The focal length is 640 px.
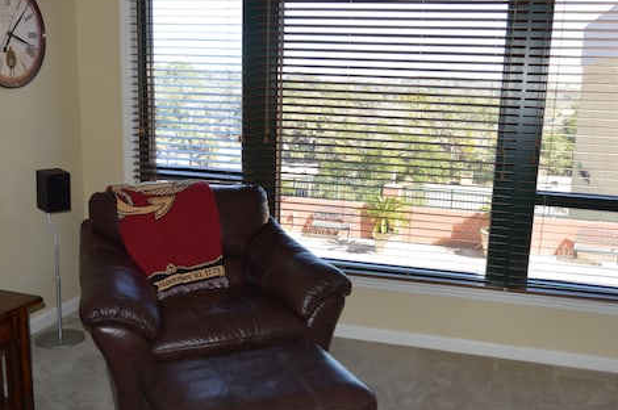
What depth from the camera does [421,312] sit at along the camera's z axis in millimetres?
3664

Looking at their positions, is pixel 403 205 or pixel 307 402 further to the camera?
pixel 403 205

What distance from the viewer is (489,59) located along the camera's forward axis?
3.38 meters

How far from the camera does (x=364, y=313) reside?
3755 mm

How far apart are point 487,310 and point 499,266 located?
10.3 inches

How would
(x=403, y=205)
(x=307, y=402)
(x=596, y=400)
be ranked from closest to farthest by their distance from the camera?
1. (x=307, y=402)
2. (x=596, y=400)
3. (x=403, y=205)

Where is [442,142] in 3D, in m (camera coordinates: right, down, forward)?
(0.74, -0.34, 3.51)

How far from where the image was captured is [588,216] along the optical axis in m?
3.35

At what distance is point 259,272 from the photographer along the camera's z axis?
307 centimetres

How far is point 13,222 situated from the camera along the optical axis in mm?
3546

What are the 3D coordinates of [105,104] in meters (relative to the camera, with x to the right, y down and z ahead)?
(-1.25, -0.62, 3.99)

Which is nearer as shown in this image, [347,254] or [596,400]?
[596,400]

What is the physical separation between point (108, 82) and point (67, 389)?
1.88 m

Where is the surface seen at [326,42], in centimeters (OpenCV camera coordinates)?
(10, -91, 362)

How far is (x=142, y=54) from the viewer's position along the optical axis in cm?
394

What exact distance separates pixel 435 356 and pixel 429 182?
0.98 metres

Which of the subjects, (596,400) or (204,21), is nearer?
(596,400)

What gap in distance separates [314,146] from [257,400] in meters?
1.95

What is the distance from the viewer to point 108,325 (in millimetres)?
2381

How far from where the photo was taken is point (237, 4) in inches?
147

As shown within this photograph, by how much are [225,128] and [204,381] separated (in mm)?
2010

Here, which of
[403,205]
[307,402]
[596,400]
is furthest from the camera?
[403,205]

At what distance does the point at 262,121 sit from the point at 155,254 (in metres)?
1.19
